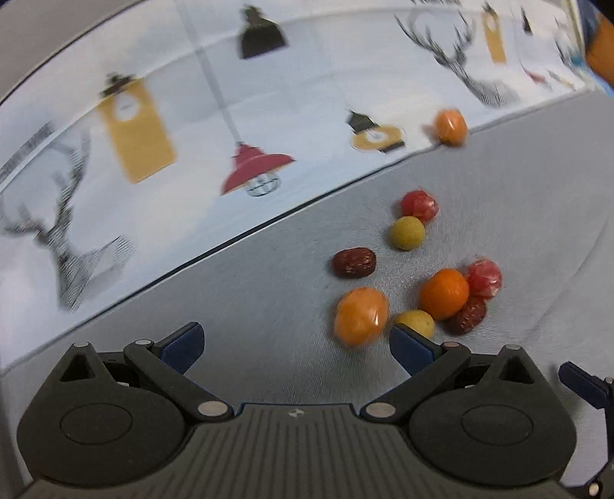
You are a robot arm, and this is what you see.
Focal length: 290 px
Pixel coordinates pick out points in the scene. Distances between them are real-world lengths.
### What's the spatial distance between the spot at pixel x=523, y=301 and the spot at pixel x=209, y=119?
35.5 cm

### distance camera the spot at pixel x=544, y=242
19.8 cm

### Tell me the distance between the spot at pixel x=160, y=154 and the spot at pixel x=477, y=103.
42.8 cm

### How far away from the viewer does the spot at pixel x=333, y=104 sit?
30.7 cm

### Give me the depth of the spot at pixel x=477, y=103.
31.1 cm

